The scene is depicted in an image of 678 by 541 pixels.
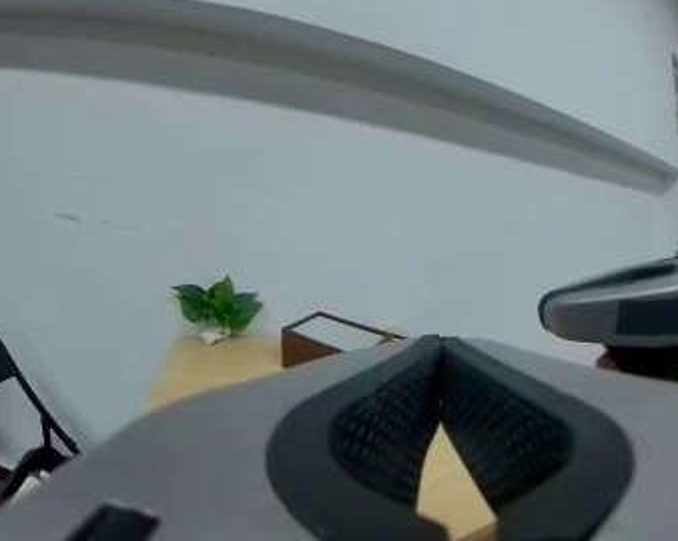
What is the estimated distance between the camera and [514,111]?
816mm

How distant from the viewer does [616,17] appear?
65.7 cm

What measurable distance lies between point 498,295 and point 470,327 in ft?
0.52

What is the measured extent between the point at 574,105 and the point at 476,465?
1154mm

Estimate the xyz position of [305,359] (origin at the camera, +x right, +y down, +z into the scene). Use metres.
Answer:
(-0.073, 0.189, 0.680)

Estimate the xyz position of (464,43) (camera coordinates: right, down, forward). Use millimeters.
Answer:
(304, -603, 604)

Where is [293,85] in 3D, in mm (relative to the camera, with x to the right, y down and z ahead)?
(-145, -471, 719)

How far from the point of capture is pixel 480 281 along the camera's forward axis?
98.1 centimetres

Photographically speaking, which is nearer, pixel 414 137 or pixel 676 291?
pixel 676 291

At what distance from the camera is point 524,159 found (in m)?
0.91

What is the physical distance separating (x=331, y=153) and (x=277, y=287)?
1.265ft

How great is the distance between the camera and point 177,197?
75.2cm

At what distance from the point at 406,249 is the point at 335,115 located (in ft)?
1.44

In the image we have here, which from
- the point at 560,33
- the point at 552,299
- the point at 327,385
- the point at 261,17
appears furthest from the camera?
the point at 560,33

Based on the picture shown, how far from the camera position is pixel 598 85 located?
719 millimetres

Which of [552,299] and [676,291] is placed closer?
[676,291]

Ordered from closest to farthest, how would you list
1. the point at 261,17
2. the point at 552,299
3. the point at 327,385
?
the point at 327,385, the point at 552,299, the point at 261,17

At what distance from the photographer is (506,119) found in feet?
2.79

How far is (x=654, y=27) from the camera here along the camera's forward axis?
70.7 cm

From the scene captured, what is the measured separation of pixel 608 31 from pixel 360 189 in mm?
1322

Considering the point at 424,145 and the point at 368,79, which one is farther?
the point at 424,145

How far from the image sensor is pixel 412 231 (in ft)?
2.91

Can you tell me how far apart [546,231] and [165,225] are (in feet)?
4.17
